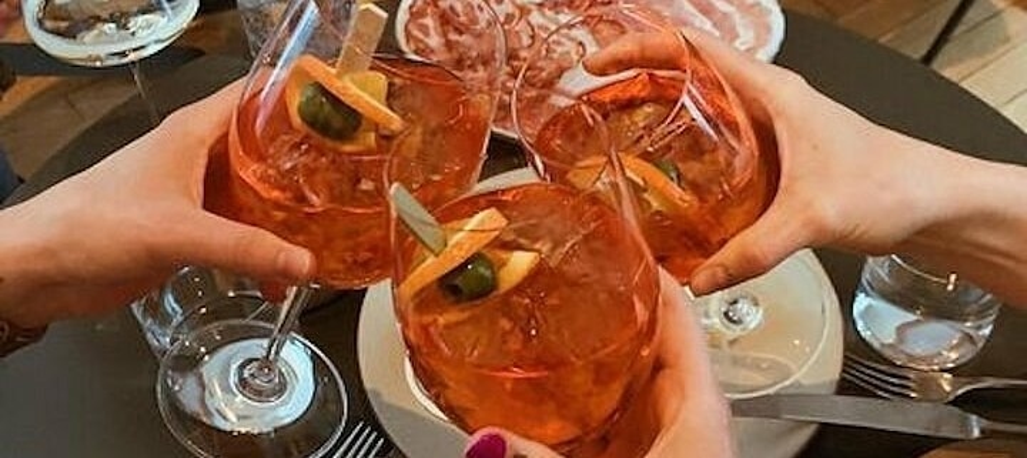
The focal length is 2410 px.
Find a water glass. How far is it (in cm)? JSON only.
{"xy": [922, 313], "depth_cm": 117.7}
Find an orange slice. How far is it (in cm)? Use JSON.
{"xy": [641, 177], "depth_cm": 101.7}
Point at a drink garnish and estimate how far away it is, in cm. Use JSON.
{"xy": [460, 253], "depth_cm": 94.8}
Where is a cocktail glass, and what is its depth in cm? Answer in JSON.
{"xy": [527, 304], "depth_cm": 97.0}
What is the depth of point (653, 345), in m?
1.008
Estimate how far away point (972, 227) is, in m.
1.140
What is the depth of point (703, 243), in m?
1.053
